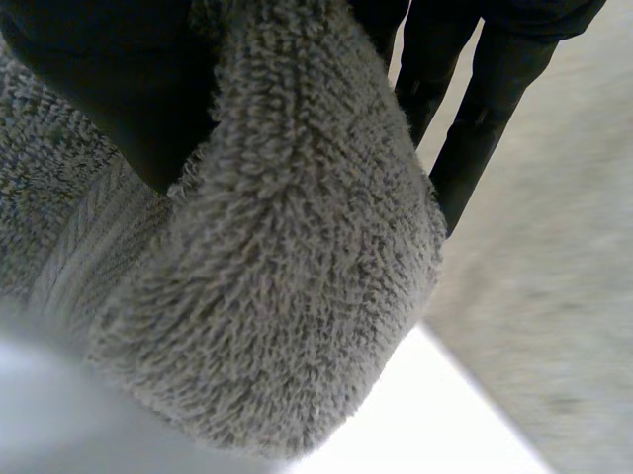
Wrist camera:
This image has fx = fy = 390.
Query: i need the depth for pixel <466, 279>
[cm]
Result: 57.7
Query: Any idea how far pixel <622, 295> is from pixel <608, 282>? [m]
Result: 0.020
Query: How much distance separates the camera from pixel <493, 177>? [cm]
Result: 58.5
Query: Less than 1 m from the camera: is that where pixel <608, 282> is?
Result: yes
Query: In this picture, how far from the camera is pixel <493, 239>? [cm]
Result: 56.9
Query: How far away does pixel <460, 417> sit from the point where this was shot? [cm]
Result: 39.3
